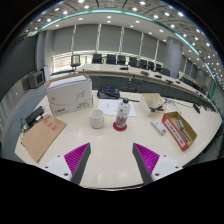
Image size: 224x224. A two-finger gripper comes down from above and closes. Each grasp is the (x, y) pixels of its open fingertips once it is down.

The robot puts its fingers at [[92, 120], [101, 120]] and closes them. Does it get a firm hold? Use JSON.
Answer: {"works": false, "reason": "too_narrow"}

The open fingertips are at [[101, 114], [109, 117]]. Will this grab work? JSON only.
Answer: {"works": false, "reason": "finger_hits_object"}

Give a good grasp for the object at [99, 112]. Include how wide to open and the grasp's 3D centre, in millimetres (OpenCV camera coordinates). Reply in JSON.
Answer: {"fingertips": [[89, 121], [104, 120]], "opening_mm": 90, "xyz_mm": [-88, 51, 493]}

